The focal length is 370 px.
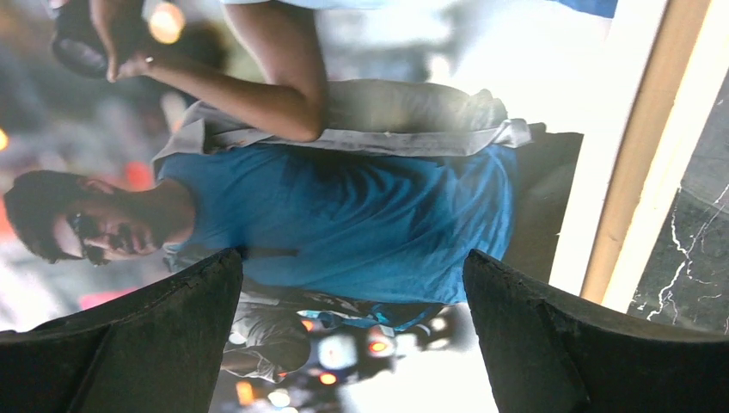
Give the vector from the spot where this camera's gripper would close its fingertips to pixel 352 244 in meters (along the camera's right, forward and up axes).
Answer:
(0.000, 0.005, 0.003)

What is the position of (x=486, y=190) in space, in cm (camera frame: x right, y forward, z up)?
(5.1, 14.8, 0.8)

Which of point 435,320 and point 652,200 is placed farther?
point 435,320

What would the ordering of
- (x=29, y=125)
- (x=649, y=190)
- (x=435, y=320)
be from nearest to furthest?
1. (x=29, y=125)
2. (x=649, y=190)
3. (x=435, y=320)

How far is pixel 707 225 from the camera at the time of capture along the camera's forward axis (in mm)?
177

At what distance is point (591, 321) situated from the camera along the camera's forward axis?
0.247ft

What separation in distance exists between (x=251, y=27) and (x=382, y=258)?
10.0 cm

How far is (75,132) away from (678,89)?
194 mm

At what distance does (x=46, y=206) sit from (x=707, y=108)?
0.228 meters

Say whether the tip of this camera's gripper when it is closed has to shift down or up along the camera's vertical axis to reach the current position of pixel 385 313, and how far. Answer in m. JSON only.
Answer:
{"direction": "down", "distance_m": 0.031}

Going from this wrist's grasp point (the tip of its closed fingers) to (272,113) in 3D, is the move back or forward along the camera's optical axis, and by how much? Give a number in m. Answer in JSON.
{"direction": "back", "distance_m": 0.027}

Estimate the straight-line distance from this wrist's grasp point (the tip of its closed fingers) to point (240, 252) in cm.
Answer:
4.5

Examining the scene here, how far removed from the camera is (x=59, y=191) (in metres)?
0.127

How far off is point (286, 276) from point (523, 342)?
9.7 centimetres

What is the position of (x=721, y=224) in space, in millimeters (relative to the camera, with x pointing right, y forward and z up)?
(177, 178, -7)

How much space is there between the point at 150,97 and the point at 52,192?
0.051 meters

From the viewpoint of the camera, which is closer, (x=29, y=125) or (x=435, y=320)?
(x=29, y=125)

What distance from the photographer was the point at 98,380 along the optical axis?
0.066 m

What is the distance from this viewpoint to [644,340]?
0.189ft

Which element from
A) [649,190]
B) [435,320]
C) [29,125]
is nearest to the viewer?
[29,125]

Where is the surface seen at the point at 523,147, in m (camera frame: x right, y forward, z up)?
(0.063, 0.140, 0.024)

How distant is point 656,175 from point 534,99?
0.174ft

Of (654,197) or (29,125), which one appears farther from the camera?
(654,197)

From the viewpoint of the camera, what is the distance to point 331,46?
114mm

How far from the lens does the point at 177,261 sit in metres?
0.148

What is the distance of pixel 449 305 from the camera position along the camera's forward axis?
17.9 cm

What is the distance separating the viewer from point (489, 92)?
0.418ft
